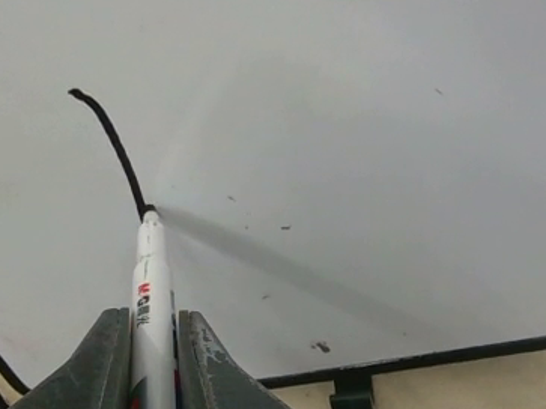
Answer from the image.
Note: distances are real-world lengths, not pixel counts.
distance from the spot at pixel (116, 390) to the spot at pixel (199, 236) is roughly 3.9 inches
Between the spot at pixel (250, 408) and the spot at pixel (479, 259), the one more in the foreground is the spot at pixel (250, 408).
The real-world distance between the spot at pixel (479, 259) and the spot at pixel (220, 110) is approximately 3.2 inches.
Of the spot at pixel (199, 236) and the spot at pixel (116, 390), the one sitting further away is the spot at pixel (199, 236).
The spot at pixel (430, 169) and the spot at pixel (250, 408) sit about 3.8 inches from each other.
